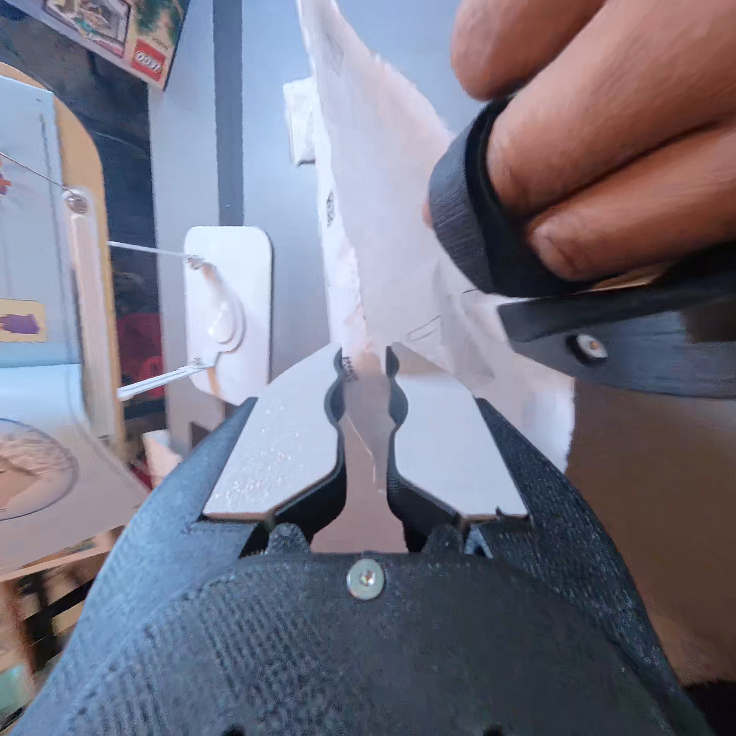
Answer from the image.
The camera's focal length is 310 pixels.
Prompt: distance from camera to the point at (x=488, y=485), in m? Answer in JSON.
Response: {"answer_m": 0.069}

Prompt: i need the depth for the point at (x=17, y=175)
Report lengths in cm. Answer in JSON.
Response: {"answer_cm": 20.4}

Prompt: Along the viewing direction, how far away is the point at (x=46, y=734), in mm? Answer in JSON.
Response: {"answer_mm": 38}

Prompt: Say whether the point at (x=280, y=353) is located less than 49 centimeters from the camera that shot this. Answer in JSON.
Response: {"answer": true}

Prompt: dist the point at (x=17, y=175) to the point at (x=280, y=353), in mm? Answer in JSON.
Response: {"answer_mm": 236}

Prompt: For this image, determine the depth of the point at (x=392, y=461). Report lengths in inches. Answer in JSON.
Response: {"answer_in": 2.9}

